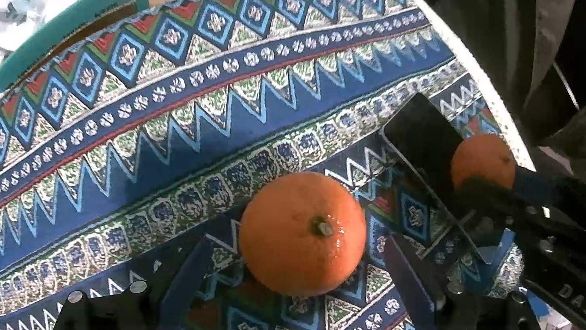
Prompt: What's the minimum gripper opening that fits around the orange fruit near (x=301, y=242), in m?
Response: 0.059m wide.

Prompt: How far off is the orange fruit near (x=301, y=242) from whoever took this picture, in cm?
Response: It's about 9.9cm away.

